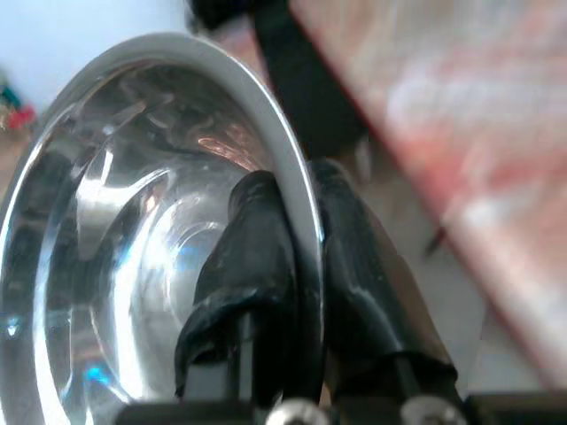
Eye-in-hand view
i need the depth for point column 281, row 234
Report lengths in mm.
61 millimetres
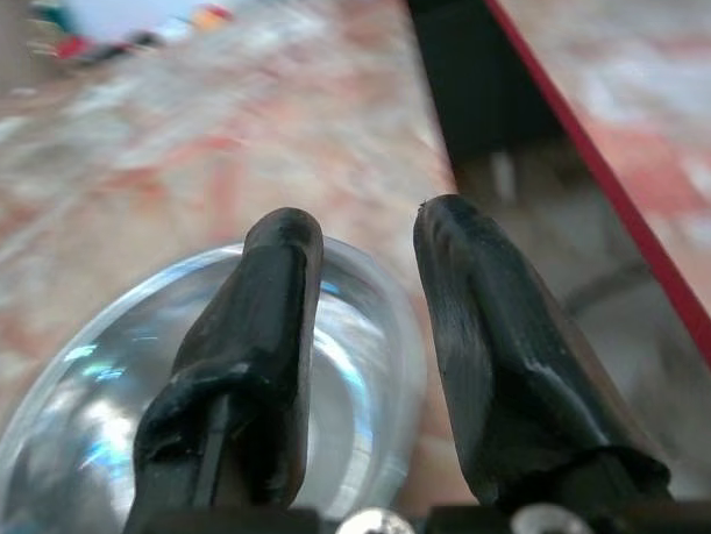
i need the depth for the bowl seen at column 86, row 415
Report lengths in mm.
185 millimetres
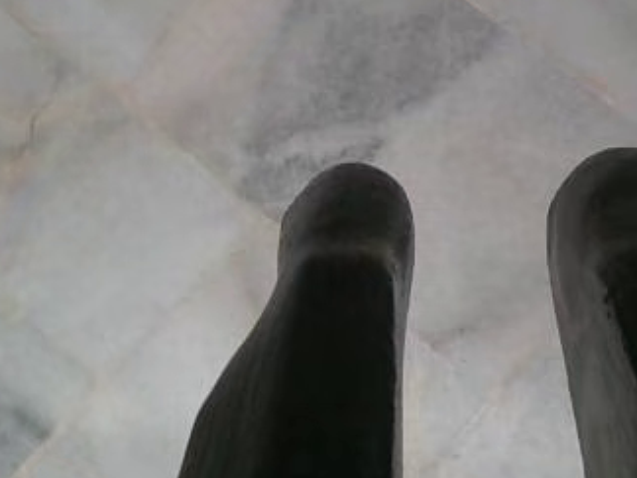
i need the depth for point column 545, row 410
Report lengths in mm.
608 millimetres
